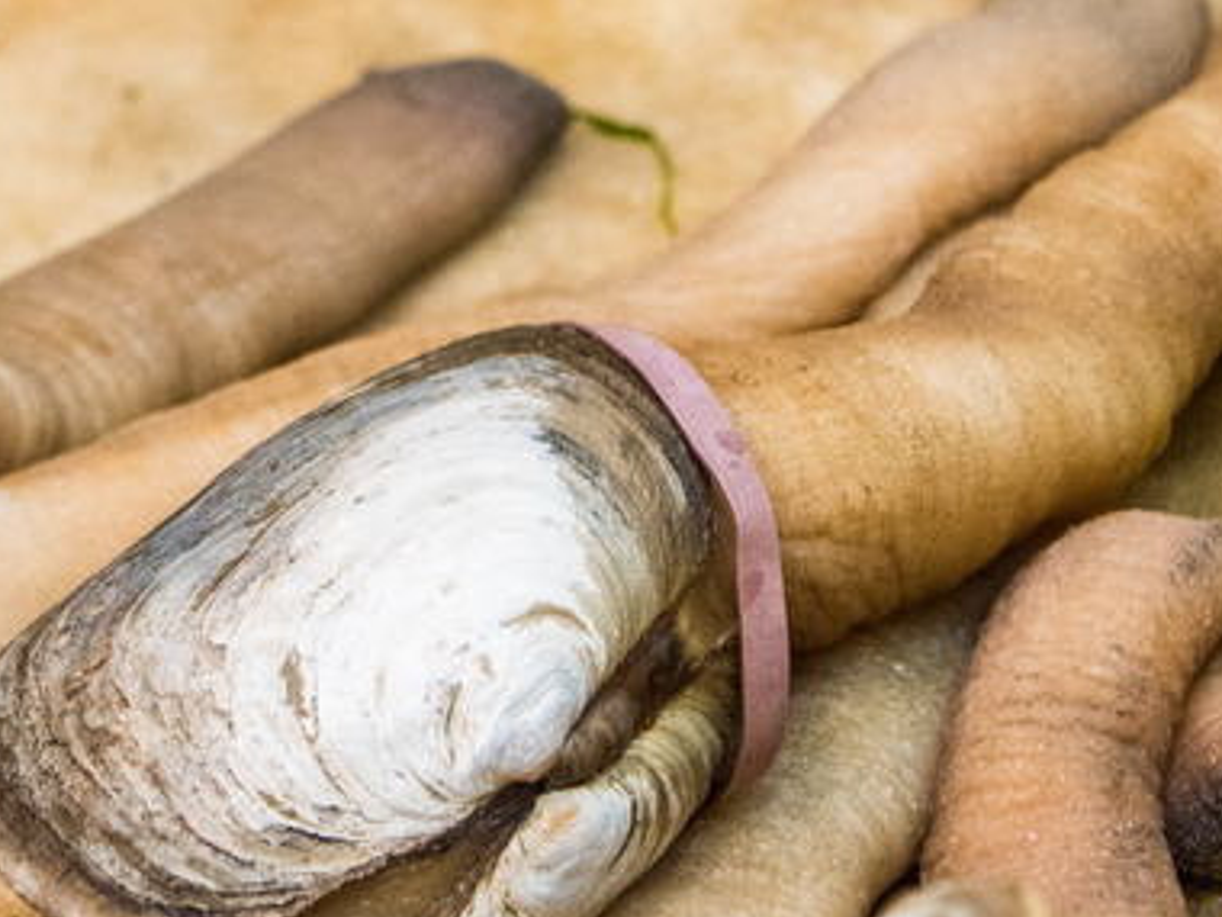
**Question:** How far away does the pink rubber band at x=750, y=542 sit from the point where this was shot? Round it.
**Answer:** Roughly 0.59 m

**Question:** The clam shell at x=361, y=728 is how far from the camera? Round it.
**Answer:** Roughly 0.55 m

